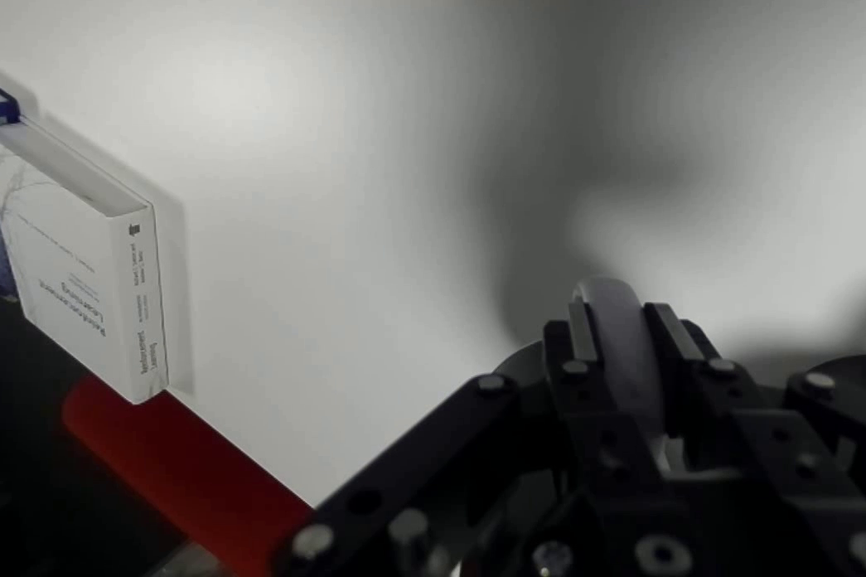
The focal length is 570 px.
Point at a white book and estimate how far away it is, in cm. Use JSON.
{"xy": [76, 221], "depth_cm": 48.7}
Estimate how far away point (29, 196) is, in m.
0.51
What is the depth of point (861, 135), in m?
0.22
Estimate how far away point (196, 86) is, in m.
0.40
